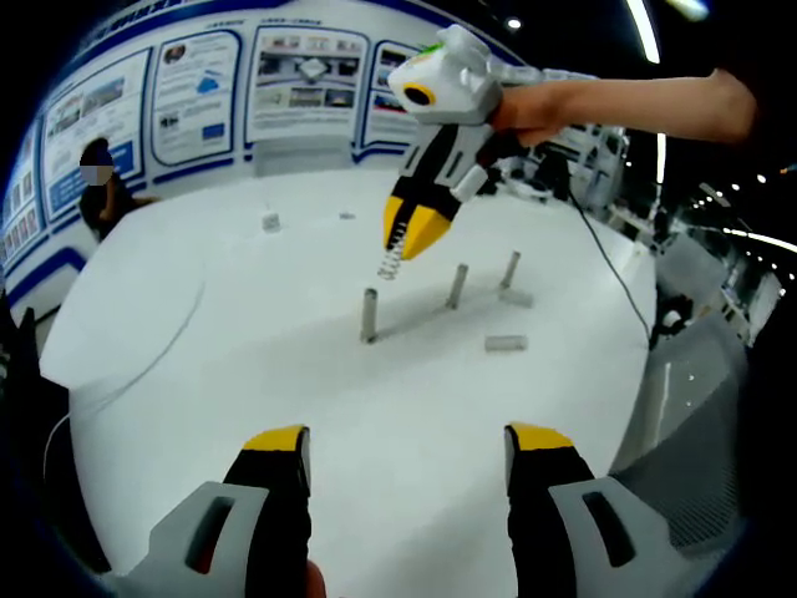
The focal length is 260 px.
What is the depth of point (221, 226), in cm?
44.0
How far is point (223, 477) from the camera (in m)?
0.127
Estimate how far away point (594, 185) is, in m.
2.355
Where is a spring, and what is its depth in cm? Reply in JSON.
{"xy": [391, 262], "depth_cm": 23.6}
